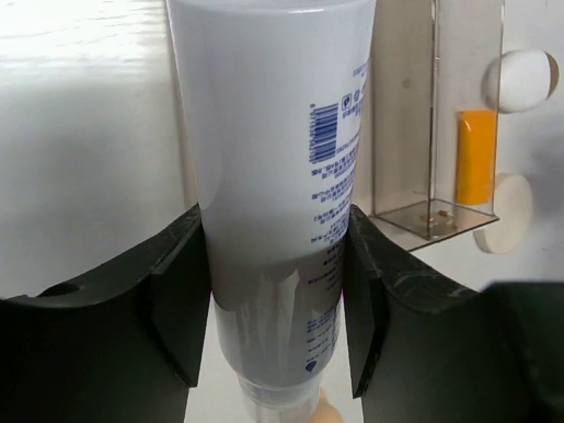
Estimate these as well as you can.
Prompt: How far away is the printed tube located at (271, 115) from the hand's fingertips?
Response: I estimate 7.1cm.

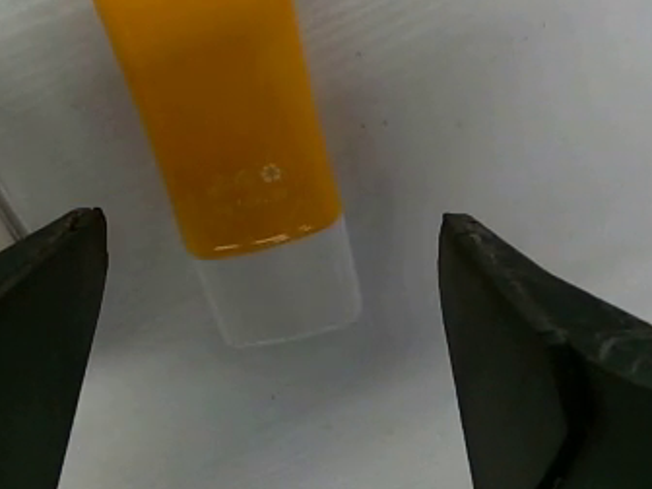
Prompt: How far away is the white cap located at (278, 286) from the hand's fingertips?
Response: I estimate 2.4cm.

